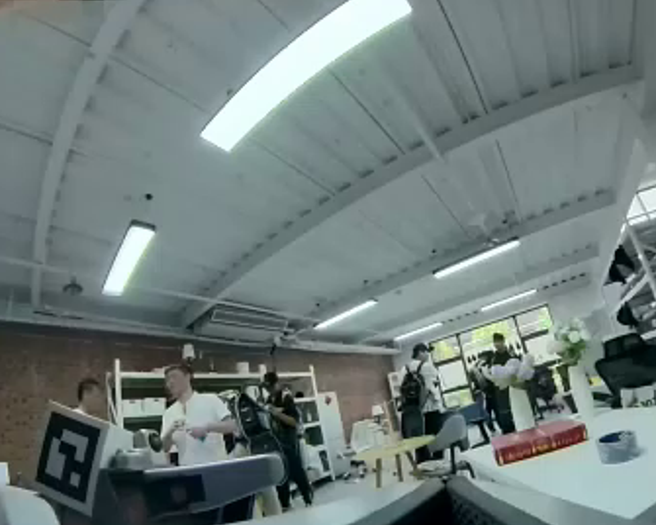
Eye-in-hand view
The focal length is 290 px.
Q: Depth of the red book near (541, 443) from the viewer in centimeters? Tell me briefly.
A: The camera sees the red book near (541, 443) at a depth of 53 cm.
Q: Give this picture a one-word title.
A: Workshop
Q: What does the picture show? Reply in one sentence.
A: It shows several people standing in an open indoor workspace under a high ceiling, with white tables, shelves and chairs around them.
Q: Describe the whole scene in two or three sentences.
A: The view looks up across a bright workshop or office with a pale ribbed ceiling and long strip lights. Several people stand in the background near shelves, a brick wall and windows. In the foreground are a white table with a thick red book and flowers, and a black-and-white square marker on the left.
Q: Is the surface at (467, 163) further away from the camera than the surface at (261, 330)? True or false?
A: False
